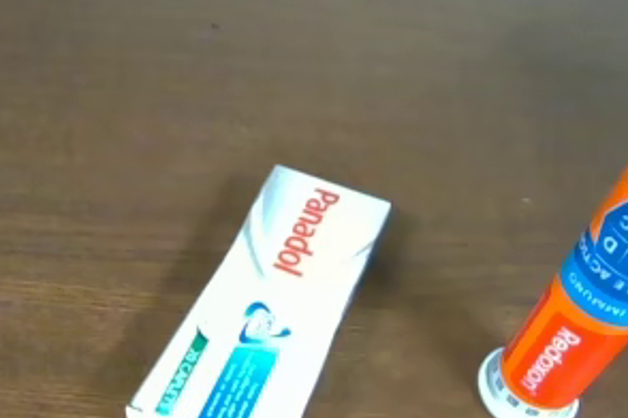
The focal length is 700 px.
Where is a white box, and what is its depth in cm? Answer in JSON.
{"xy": [216, 406], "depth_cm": 21.4}
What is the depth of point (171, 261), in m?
0.288
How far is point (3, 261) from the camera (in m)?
0.286
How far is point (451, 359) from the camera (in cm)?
26.1
